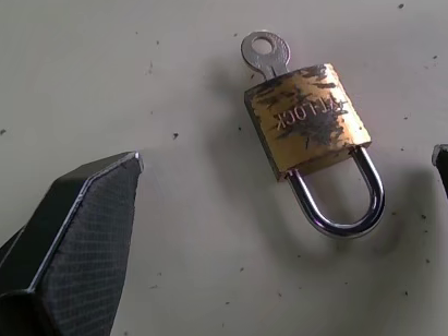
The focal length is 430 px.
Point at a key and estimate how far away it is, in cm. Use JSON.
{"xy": [273, 63], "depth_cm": 11.2}
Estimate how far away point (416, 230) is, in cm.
10.2
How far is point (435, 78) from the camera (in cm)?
11.9
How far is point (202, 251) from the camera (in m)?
0.100
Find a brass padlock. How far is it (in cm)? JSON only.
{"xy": [306, 122], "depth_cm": 9.8}
